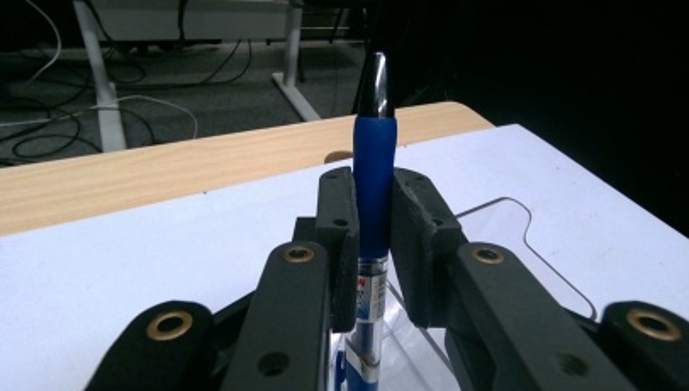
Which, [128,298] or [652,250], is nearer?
[128,298]

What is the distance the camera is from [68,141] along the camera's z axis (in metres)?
1.253

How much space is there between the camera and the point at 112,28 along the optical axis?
4.155ft

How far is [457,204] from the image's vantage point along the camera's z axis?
32.6cm

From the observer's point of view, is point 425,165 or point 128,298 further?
point 425,165

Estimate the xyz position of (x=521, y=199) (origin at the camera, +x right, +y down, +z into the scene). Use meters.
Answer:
(0.171, 0.004, 0.352)

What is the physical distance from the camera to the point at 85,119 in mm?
1355

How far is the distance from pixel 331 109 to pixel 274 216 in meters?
1.508

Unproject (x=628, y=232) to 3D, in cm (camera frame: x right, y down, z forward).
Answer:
(27.2, 3.5, 34.7)

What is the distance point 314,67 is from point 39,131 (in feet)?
4.178

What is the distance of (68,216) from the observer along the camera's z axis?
26.5 centimetres

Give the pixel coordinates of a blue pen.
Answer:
[374,186]

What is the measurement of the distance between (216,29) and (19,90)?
31.17 inches

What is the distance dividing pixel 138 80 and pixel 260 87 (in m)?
0.526

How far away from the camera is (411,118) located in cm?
47.2

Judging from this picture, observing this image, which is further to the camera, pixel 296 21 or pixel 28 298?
pixel 296 21

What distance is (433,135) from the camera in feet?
1.477

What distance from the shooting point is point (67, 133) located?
1.286 m
